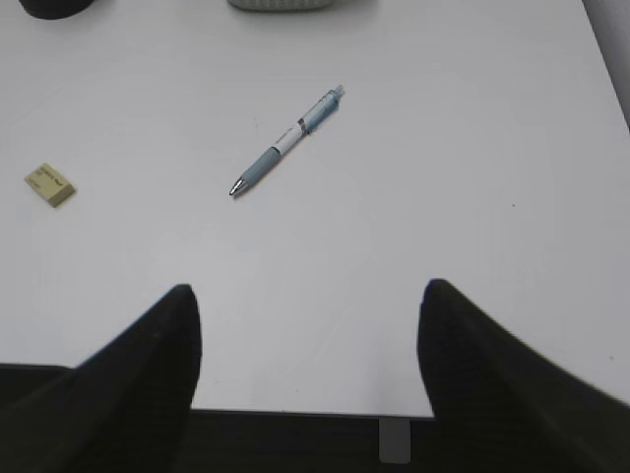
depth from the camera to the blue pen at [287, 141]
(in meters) Roughly 0.398 m.
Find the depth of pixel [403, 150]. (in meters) Roughly 0.402 m.
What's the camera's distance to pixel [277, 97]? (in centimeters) Roughly 43.2 cm.
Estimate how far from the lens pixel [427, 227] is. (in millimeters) Roughly 367 mm.
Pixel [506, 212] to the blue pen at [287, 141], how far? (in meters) Roughly 0.181 m.
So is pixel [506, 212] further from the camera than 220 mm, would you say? Yes.
